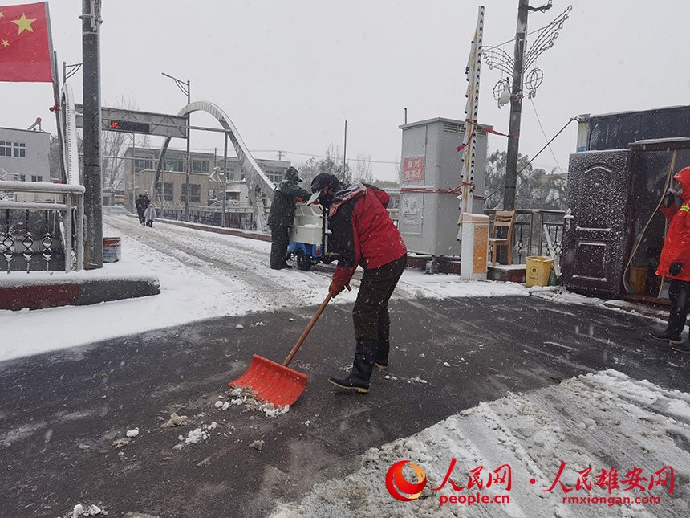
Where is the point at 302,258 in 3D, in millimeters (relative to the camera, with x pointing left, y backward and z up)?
(954, -9758, 18)

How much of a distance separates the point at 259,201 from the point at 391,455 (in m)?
18.9

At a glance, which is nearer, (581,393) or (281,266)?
(581,393)

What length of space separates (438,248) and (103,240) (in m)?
6.87

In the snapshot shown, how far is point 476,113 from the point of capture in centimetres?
966

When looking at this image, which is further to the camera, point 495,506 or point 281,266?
point 281,266

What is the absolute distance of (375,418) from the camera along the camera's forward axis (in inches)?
122

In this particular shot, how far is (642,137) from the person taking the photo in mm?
7453

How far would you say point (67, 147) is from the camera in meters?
8.55

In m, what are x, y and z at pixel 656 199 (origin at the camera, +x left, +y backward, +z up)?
(-5.26, -7.41, 1.00)

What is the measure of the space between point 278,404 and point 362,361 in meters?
0.74

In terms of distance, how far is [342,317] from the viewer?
5965 millimetres

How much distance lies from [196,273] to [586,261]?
7201 millimetres

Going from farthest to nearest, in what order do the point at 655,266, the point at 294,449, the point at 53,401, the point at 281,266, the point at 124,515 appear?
the point at 281,266
the point at 655,266
the point at 53,401
the point at 294,449
the point at 124,515

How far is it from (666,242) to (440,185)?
5501mm

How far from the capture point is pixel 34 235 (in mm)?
8297

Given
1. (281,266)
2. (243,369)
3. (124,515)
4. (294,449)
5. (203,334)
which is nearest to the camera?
(124,515)

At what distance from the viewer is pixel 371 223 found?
361 centimetres

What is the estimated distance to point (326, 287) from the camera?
7895mm

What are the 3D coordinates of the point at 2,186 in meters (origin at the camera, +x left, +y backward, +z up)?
(4.12, -5.29, 0.87)

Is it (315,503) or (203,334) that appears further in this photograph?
(203,334)

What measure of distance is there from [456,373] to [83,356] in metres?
3.53

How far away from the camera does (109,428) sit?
287 centimetres
